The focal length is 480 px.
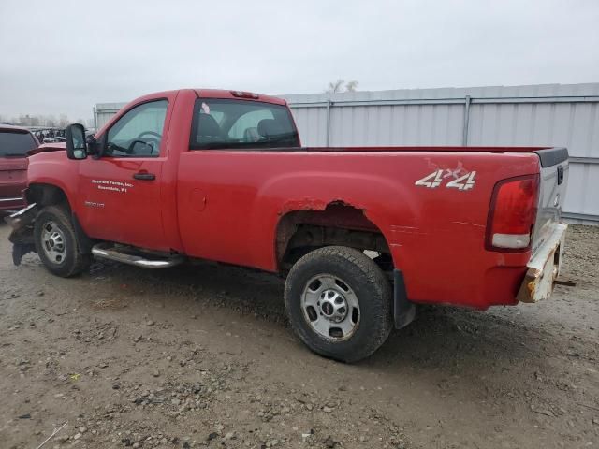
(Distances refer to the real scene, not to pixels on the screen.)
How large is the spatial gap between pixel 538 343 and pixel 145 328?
323 cm

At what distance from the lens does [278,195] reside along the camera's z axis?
11.4ft

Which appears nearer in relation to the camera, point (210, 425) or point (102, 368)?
point (210, 425)

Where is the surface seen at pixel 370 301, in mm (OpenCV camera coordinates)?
(470, 513, 3182)

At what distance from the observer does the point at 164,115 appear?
434 cm

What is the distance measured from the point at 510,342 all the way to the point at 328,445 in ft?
6.62

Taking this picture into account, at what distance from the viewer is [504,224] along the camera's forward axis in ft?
8.73

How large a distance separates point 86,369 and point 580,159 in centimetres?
883

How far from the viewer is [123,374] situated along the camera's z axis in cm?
329

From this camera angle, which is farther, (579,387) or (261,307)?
(261,307)

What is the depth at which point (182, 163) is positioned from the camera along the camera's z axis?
4.06 m

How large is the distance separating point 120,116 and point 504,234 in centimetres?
374

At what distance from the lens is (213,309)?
14.8ft

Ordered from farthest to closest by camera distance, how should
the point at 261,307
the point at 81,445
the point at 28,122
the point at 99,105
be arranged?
the point at 28,122 > the point at 99,105 > the point at 261,307 > the point at 81,445

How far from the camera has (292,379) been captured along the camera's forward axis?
3246 millimetres

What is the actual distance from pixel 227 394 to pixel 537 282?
2.00 m

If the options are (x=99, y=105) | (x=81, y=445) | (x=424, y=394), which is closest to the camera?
(x=81, y=445)

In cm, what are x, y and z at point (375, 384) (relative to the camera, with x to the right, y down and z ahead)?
(51, 107, 320)

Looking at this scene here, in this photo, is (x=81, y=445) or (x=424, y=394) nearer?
(x=81, y=445)

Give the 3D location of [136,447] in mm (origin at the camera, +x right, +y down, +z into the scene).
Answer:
(-864, 1180, 2531)

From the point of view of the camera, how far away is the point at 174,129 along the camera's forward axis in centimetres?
418

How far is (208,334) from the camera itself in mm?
3957

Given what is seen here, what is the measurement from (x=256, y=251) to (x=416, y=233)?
133 cm
